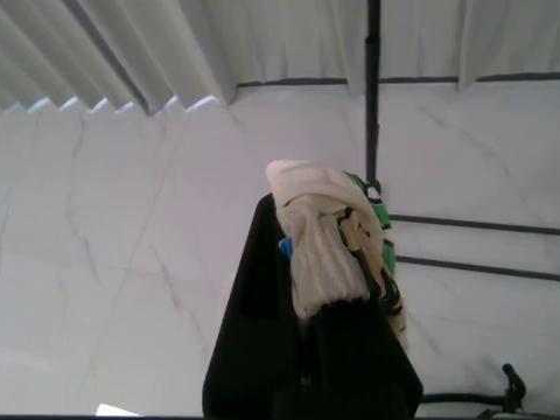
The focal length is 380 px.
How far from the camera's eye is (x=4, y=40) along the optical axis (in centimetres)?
153.4

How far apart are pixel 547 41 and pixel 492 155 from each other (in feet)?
1.395

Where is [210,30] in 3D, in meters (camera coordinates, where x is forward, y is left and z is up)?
(1.428, 0.265, 0.681)

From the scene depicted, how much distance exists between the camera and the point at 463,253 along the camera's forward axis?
1.174 metres

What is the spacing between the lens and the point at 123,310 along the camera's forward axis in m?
1.284

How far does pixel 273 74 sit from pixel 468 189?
0.900m

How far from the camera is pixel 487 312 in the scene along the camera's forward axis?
1083 millimetres

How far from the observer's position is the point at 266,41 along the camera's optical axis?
1.528 m

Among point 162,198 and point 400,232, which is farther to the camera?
point 162,198

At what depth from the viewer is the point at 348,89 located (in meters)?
1.577

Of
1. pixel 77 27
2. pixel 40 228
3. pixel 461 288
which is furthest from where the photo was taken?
pixel 40 228

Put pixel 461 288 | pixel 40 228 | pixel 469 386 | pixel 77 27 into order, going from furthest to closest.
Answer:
pixel 40 228
pixel 77 27
pixel 461 288
pixel 469 386

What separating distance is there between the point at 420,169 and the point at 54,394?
1434 mm

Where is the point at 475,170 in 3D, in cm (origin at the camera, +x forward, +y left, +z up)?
(130.3, -64.7, 13.0)

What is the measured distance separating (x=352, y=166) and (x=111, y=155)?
1.052 metres

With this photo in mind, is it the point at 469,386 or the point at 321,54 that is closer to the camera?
the point at 469,386

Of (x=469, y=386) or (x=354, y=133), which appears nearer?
(x=469, y=386)

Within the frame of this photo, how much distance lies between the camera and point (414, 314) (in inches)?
43.62

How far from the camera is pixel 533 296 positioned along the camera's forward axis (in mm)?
1081

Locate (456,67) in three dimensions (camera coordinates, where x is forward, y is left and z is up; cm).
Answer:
(143.9, -64.8, 52.7)

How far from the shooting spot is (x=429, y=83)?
1517 mm

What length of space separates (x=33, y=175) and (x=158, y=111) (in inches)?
25.92

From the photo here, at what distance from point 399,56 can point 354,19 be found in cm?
25.0
